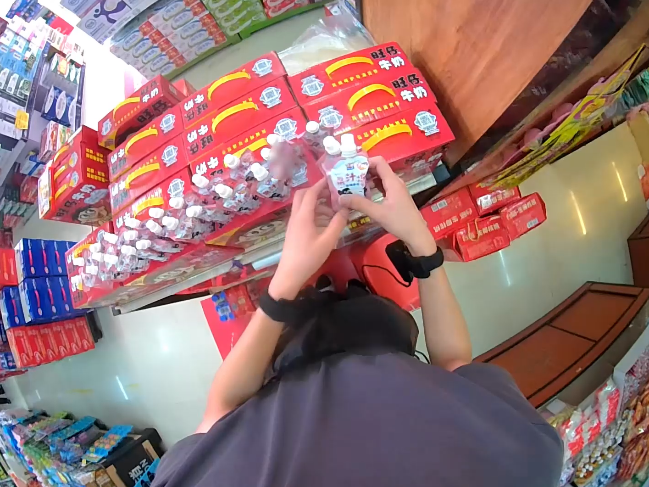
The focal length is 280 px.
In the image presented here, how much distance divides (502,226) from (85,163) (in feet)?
5.32

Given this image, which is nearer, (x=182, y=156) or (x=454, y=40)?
(x=454, y=40)

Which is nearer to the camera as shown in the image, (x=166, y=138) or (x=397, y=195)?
(x=397, y=195)

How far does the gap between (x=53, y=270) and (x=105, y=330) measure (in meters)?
2.76

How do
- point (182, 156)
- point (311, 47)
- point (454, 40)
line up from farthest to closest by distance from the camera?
point (311, 47) → point (182, 156) → point (454, 40)

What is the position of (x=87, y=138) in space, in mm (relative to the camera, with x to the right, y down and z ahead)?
(-705, -309, 571)

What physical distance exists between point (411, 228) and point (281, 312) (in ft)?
0.71

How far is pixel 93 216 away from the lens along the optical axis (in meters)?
0.74

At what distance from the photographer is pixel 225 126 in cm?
54.7

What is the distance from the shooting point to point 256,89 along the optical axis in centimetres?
54.3

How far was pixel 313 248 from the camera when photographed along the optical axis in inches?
14.81

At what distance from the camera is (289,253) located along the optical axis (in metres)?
0.38

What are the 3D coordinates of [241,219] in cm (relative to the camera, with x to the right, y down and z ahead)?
(-16.1, -4.7, 53.0)

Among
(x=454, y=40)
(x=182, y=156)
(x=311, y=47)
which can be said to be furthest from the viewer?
(x=311, y=47)

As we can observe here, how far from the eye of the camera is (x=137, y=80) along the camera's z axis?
5.894ft

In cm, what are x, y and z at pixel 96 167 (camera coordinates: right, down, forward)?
(-67.5, -22.1, 61.1)

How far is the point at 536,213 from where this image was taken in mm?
1085

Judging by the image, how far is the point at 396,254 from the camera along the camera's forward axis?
17.71 inches

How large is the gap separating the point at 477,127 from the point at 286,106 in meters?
0.40

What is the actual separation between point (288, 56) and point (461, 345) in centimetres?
86.2

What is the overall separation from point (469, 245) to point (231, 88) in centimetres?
110.0

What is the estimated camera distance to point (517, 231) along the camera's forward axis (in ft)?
3.58
